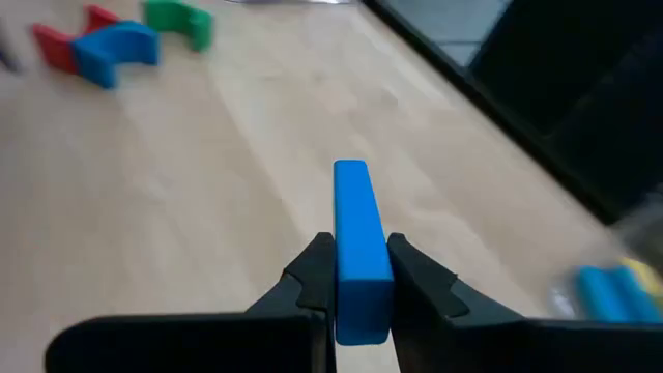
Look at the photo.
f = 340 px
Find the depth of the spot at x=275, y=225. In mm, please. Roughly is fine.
237 millimetres

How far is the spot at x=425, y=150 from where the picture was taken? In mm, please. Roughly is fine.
340 millimetres

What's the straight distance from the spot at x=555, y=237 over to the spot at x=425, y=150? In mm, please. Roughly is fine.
145 millimetres

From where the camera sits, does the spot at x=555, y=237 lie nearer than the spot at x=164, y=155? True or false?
False

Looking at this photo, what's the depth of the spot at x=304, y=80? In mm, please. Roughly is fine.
361 millimetres

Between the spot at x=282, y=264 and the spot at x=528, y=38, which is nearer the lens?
The spot at x=282, y=264

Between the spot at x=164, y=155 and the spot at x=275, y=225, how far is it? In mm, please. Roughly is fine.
99 millimetres

